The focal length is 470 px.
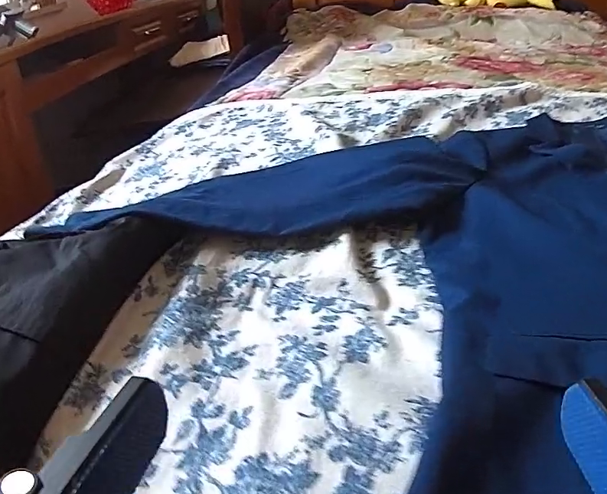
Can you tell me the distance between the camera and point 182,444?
0.234 metres

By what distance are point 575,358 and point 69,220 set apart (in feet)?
1.754

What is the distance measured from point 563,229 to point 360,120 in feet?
1.319

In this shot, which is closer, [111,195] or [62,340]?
[62,340]

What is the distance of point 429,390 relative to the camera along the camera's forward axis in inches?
9.83

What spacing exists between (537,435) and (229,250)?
303 mm

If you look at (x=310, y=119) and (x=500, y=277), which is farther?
(x=310, y=119)

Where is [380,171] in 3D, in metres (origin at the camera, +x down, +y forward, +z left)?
(-0.073, 0.447, -0.074)

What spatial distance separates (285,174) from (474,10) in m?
1.330

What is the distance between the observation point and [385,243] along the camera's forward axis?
400 mm

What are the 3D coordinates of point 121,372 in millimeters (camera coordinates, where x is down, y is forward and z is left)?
(83, 294, 125)

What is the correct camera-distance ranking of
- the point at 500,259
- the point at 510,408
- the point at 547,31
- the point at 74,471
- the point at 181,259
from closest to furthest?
the point at 74,471
the point at 510,408
the point at 500,259
the point at 181,259
the point at 547,31

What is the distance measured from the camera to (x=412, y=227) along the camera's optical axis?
16.26 inches

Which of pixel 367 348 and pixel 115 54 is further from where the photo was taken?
pixel 115 54

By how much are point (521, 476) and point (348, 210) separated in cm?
28.1

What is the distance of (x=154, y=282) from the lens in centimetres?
38.3

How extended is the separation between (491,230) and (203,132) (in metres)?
0.519

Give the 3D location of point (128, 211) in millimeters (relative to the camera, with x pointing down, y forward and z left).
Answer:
(-33, 414, 163)

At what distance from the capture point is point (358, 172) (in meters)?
0.455

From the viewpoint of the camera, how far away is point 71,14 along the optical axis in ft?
5.093

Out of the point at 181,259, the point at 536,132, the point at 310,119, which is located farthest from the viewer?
the point at 310,119

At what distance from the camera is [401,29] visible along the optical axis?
1.352 meters

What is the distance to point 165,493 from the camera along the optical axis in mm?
207
